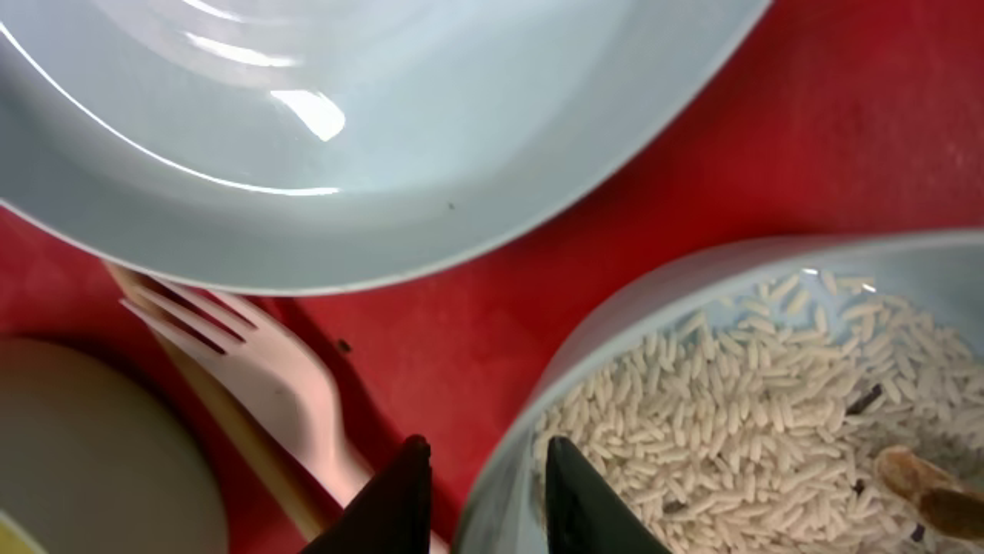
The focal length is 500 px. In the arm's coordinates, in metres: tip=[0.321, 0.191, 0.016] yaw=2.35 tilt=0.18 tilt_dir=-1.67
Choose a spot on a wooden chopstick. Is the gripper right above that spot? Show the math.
Wooden chopstick: at (251, 440)
Going straight down, the gripper lands at: (498, 395)
Error right in the image: about -0.062 m
Error up in the image: about -0.016 m
Image right, in the arm's axes = (cos(yaw), sin(yaw)) = (cos(2.35), sin(2.35)) = (-0.703, 0.711)
Image up, in the arm's axes = (-sin(yaw), cos(yaw)) = (-0.711, -0.703)
Move = error right * image right + error up * image up = -0.062 * (-0.703, 0.711) + (-0.016) * (-0.711, -0.703) = (0.055, -0.033) m
New position = tip + move = (0.321, 0.191) + (0.055, -0.033) = (0.376, 0.158) m
Distance to move = sqrt(0.055^2 + (-0.033)^2) = 0.064 m
Lined up (within 0.02 m)? 0.064 >= 0.02, so no
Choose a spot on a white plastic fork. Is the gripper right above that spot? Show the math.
White plastic fork: at (268, 368)
Going straight down, the gripper lands at: (498, 395)
Error right in the image: about -0.056 m
Error up in the image: about 0.005 m
Image right, in the arm's axes = (cos(yaw), sin(yaw)) = (cos(2.35), sin(2.35)) = (-0.703, 0.711)
Image up, in the arm's axes = (-sin(yaw), cos(yaw)) = (-0.711, -0.703)
Move = error right * image right + error up * image up = -0.056 * (-0.703, 0.711) + 0.005 * (-0.711, -0.703) = (0.036, -0.043) m
New position = tip + move = (0.321, 0.191) + (0.036, -0.043) = (0.357, 0.148) m
Distance to move = sqrt(0.036^2 + (-0.043)^2) = 0.056 m
Lined up (within 0.02 m)? 0.056 >= 0.02, so no
